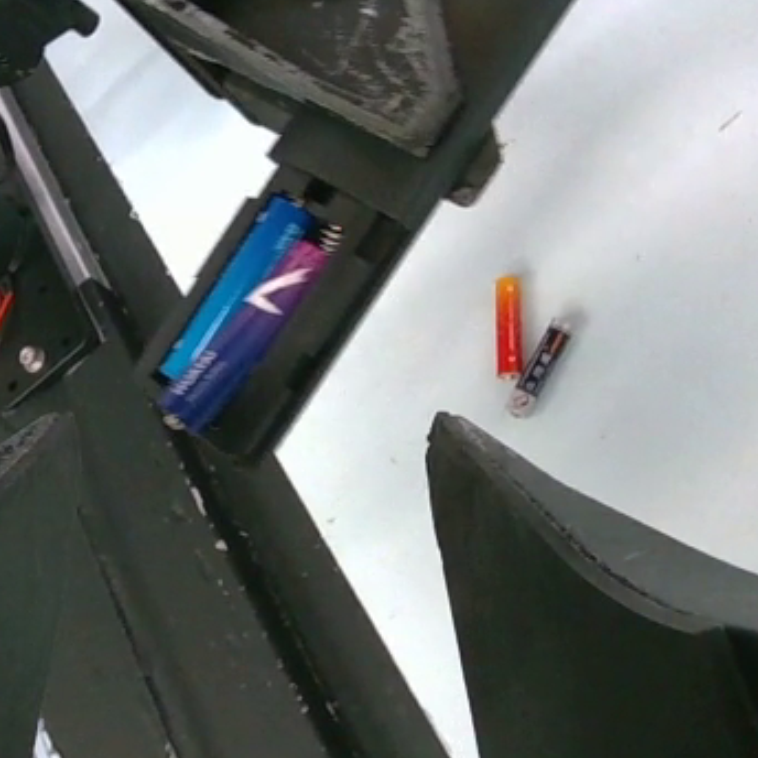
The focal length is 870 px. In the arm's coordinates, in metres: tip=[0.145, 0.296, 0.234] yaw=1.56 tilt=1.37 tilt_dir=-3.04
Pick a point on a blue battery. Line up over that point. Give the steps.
Blue battery: at (285, 221)
Going straight down, the gripper lands at: (526, 608)
Error right in the image ≈ 0.006 m, ignoring height (the point only appears left of the landing spot because of the viewpoint)
Error up in the image ≈ 0.044 m
Image right, in the arm's axes = (cos(yaw), sin(yaw)) = (cos(1.56), sin(1.56)) = (0.011, 1.000)
Image up, in the arm's axes = (-sin(yaw), cos(yaw)) = (-1.000, 0.011)
Move = error right × image right + error up × image up = 0.006 × (0.011, 1.000) + 0.044 × (-1.000, 0.011) = (-0.044, 0.006) m
New position = tip + move = (0.145, 0.296) + (-0.044, 0.006) = (0.101, 0.302) m
Length of the move = √((-0.044)² + 0.006²) = 0.044 m
Lined up already (within 0.02 m)? 0.044 ≥ 0.02, so no
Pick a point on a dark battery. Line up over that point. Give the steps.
Dark battery: at (549, 351)
Going straight down, the gripper lands at: (526, 608)
Error right in the image ≈ 0.025 m
Error up in the image ≈ 0.095 m
Image right, in the arm's axes = (cos(yaw), sin(yaw)) = (cos(1.56), sin(1.56)) = (0.011, 1.000)
Image up, in the arm's axes = (-sin(yaw), cos(yaw)) = (-1.000, 0.011)
Move = error right × image right + error up × image up = 0.025 × (0.011, 1.000) + 0.095 × (-1.000, 0.011) = (-0.095, 0.026) m
New position = tip + move = (0.145, 0.296) + (-0.095, 0.026) = (0.050, 0.322) m
Length of the move = √((-0.095)² + 0.026²) = 0.098 m
Lined up already (within 0.02 m)? 0.098 ≥ 0.02, so no
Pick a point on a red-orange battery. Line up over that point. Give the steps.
Red-orange battery: at (505, 287)
Going straight down, the gripper lands at: (526, 608)
Error right in the image ≈ 0.012 m, ignoring height (the point only appears left of the landing spot because of the viewpoint)
Error up in the image ≈ 0.128 m
Image right, in the arm's axes = (cos(yaw), sin(yaw)) = (cos(1.56), sin(1.56)) = (0.011, 1.000)
Image up, in the arm's axes = (-sin(yaw), cos(yaw)) = (-1.000, 0.011)
Move = error right × image right + error up × image up = 0.012 × (0.011, 1.000) + 0.128 × (-1.000, 0.011) = (-0.128, 0.013) m
New position = tip + move = (0.145, 0.296) + (-0.128, 0.013) = (0.017, 0.309) m
Length of the move = √((-0.128)² + 0.013²) = 0.129 m
Lined up already (within 0.02 m)? 0.129 ≥ 0.02, so no
